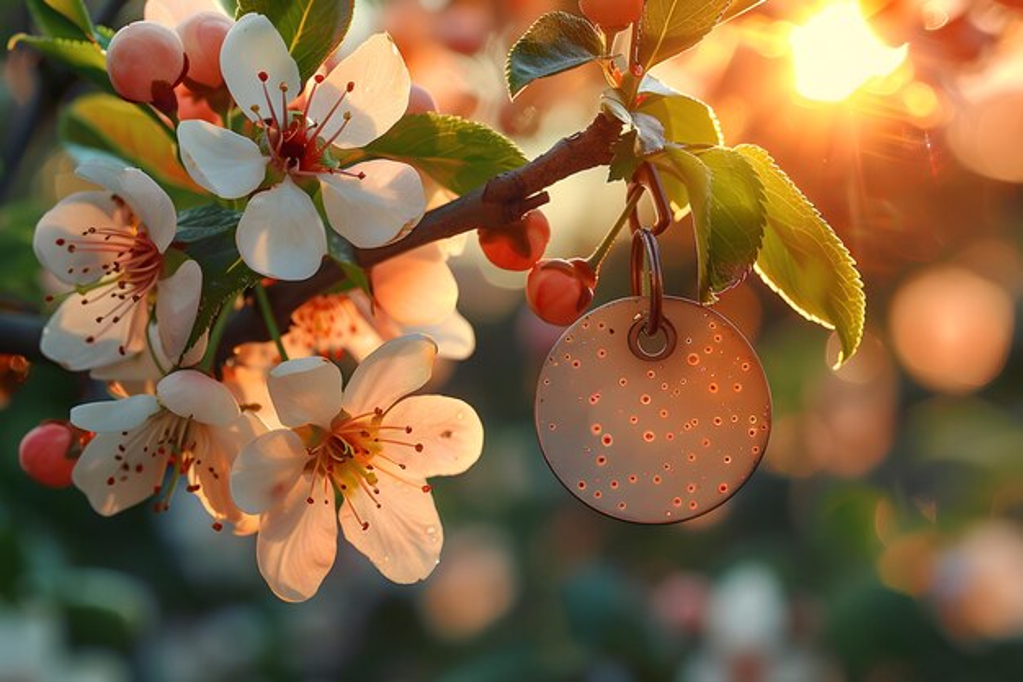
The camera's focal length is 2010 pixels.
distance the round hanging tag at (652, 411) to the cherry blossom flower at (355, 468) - 4 cm.
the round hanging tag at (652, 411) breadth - 3 cm.
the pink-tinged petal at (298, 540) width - 1 cm.
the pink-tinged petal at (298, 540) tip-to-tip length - 2 cm.
